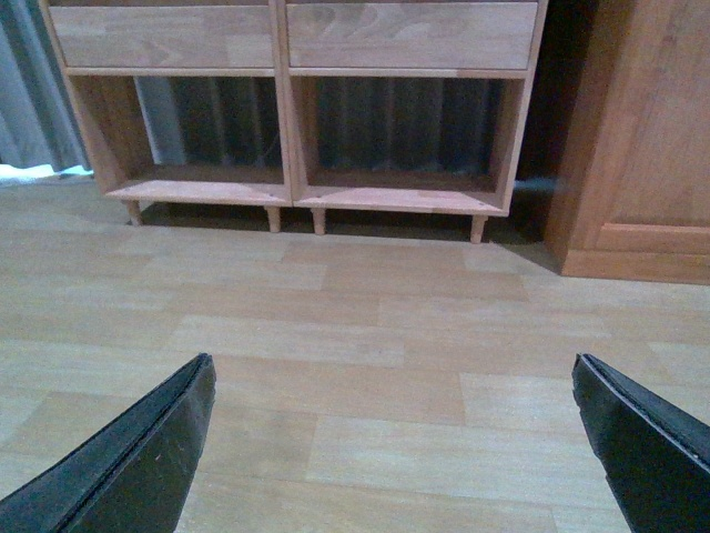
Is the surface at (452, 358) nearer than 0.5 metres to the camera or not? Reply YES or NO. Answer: NO
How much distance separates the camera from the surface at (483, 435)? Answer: 0.698 metres
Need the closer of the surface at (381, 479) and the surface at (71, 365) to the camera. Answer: the surface at (381, 479)
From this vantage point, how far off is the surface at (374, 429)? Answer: 0.711 metres
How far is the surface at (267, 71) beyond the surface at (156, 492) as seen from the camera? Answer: 1.001 metres
